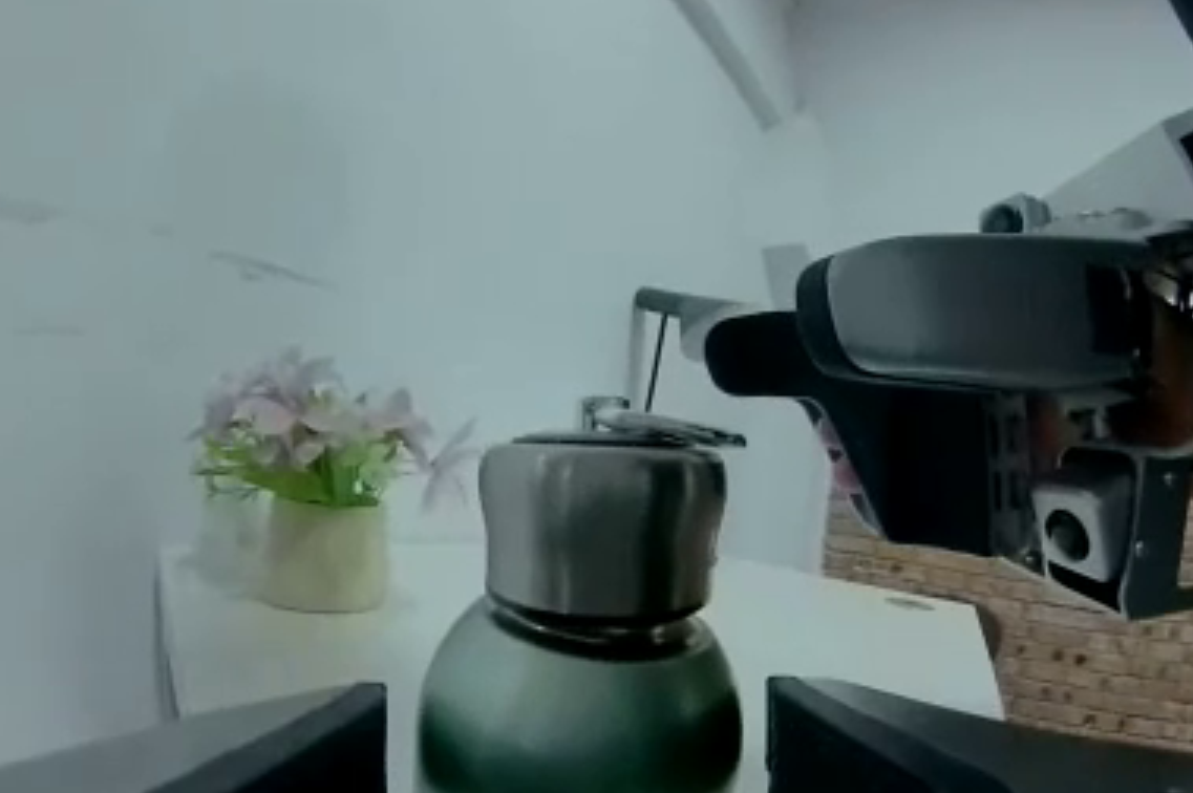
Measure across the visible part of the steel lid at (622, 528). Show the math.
True size ≈ 4.2 cm
Endpoints: (486, 528), (719, 528)
Size in the image = 719 - 486 = 233 px
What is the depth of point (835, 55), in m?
1.500
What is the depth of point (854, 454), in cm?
15.2
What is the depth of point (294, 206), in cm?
43.1
